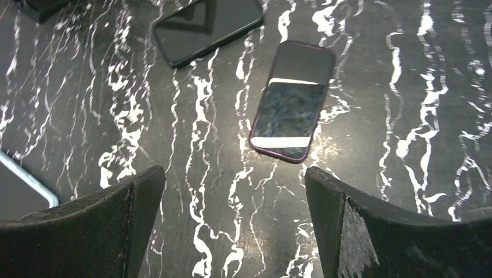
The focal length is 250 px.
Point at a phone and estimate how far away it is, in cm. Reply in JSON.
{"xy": [292, 98], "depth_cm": 31.4}
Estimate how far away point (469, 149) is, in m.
0.288
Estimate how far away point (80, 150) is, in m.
0.358
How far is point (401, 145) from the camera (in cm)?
29.9
